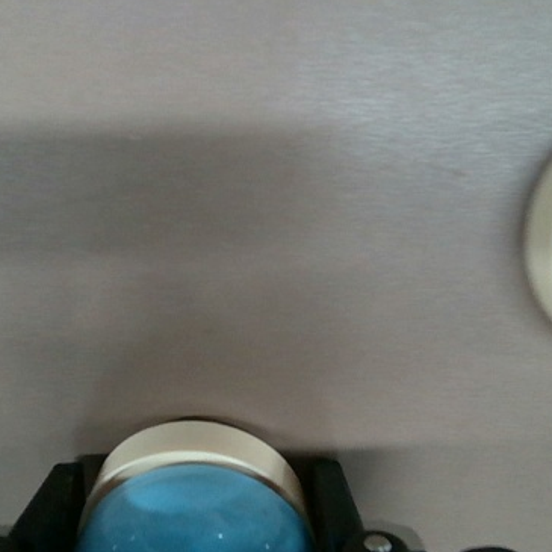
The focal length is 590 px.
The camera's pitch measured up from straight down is 12 deg.
